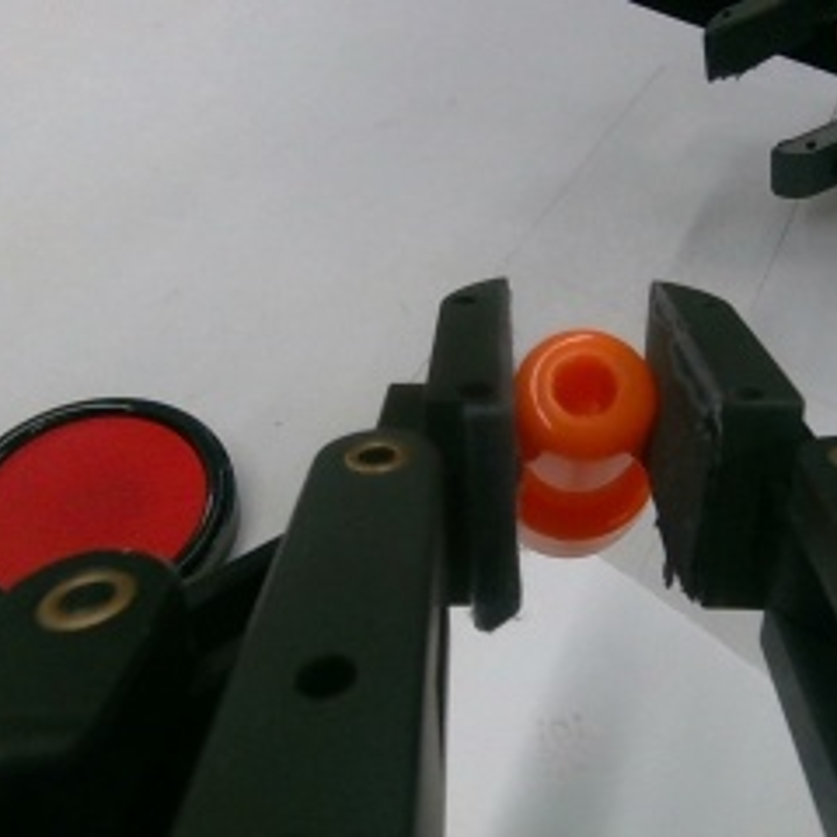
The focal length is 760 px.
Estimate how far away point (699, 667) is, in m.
0.205
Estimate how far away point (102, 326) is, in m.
0.242
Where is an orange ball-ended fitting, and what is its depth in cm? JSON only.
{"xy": [584, 381], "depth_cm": 10.7}
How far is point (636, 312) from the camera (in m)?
0.285
